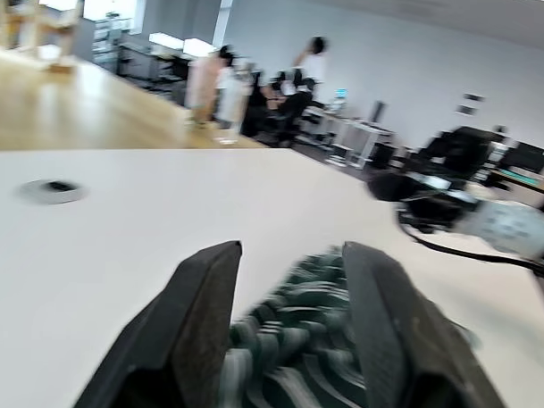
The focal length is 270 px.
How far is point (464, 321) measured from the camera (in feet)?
1.00

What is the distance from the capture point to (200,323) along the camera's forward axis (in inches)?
2.52

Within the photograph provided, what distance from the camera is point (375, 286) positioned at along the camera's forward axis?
65 millimetres

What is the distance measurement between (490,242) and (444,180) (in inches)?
3.57

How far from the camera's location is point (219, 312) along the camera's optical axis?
7.6 centimetres

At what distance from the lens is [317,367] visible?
0.18 metres

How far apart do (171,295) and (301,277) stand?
0.23 m

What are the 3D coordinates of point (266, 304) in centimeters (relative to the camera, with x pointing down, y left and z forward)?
(8.7, 0.5, 22.7)

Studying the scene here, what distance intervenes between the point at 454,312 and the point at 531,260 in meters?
0.11

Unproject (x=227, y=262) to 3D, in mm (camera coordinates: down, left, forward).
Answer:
(19, 14, 85)

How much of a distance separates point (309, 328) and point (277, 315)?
28 mm

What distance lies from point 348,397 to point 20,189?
35.4cm

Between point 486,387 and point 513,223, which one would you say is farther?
point 513,223

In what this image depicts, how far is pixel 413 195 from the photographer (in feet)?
1.06

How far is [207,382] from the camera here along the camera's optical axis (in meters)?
0.07

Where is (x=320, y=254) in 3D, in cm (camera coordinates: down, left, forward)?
(6.4, -6.1, 33.3)

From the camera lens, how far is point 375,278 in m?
0.07

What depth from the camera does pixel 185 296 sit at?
0.207ft

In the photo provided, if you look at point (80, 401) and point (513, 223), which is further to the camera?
point (513, 223)
